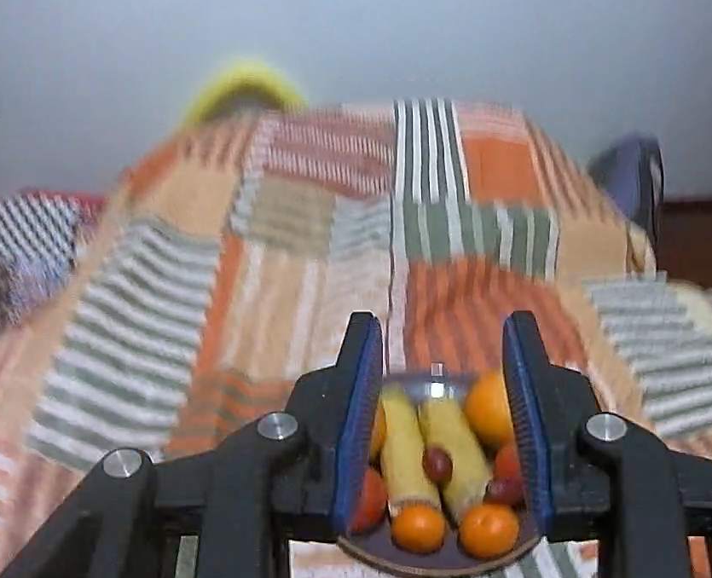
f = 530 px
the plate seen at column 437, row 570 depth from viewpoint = 29cm
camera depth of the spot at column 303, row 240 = 60cm
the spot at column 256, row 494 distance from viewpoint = 7cm
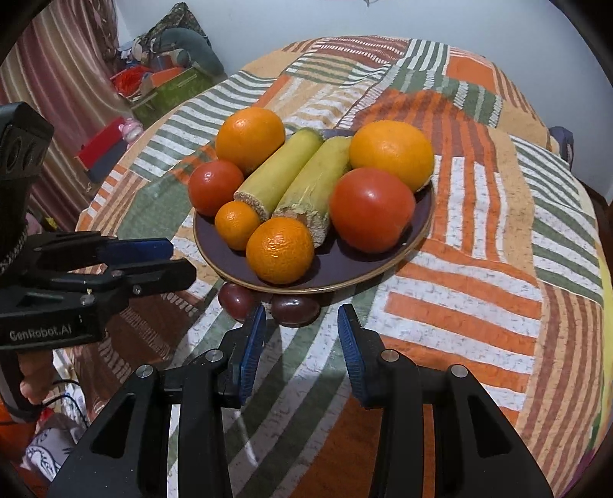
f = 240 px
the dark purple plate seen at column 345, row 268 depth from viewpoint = 13cm
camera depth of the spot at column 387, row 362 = 7cm
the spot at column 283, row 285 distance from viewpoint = 13cm
